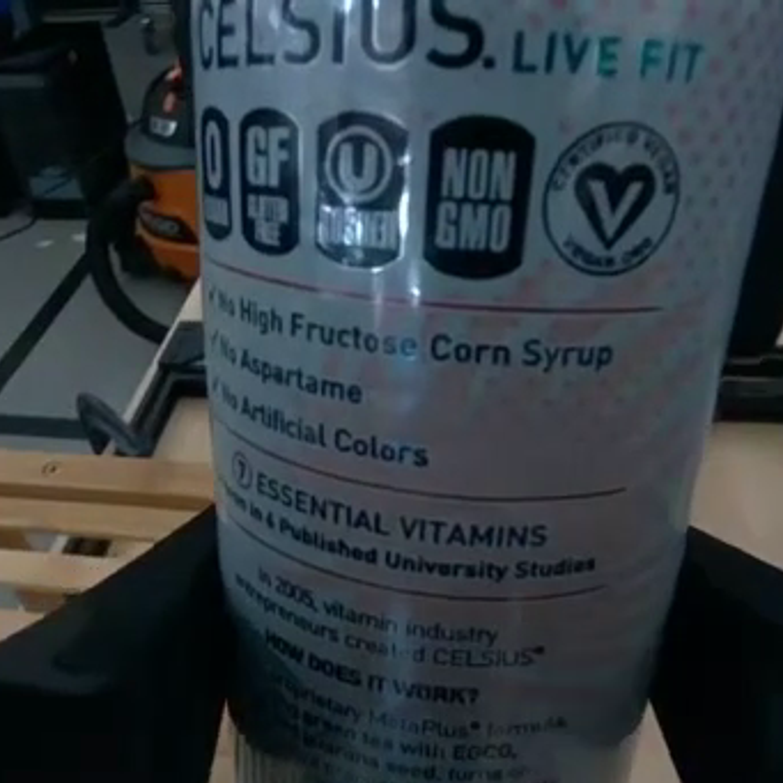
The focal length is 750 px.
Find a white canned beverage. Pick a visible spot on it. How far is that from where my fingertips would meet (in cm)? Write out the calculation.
Where the fingertips would meet: at (448, 550), depth ≈ 11.0 cm
White canned beverage: at (483, 159), depth ≈ 5.8 cm
Ahead = object depth − fingertip depth = 5.8 − 11.0 = -5.2 cm
Right of the fingertips ≈ -0.2 cm
Down from the fingertips ≈ -3.9 cm
Straight-line distance = √(ahead² + right² + down²) = √((-5.2)² + (-0.2)² + (-3.9)²) = 6.5 cm
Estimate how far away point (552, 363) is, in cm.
6.3
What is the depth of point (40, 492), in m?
0.323
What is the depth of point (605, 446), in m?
0.067
